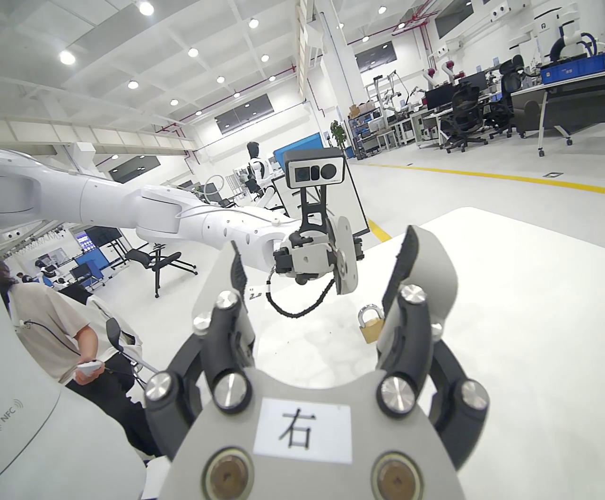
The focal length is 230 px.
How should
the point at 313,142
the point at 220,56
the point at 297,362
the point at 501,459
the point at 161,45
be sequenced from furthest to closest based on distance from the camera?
the point at 220,56
the point at 161,45
the point at 313,142
the point at 297,362
the point at 501,459

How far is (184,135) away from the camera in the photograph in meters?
6.878

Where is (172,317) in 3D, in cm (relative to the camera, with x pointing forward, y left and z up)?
(272.2, 169.2, -103.4)

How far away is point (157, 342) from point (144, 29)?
16.537ft

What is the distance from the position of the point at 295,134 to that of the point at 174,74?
3.507 meters

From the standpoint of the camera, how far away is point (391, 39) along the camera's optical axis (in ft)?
20.369

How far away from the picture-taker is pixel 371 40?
622.3 cm

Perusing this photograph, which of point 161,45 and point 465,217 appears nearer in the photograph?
point 465,217

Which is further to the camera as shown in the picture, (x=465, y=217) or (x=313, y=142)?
(x=313, y=142)

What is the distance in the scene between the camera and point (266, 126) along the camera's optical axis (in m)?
6.943

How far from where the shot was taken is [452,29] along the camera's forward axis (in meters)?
5.577

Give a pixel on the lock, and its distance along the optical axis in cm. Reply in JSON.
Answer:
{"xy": [371, 326], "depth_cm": 34.5}

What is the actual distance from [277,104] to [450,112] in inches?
188.26

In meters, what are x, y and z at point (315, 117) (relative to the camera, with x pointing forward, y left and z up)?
(6.911, -0.269, 3.666)

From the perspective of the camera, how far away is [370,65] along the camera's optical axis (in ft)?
21.013

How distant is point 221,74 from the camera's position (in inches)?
232.30

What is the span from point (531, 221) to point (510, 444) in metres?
2.020

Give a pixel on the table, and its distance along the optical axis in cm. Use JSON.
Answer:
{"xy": [511, 293], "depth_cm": 31.3}

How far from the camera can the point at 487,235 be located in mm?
449
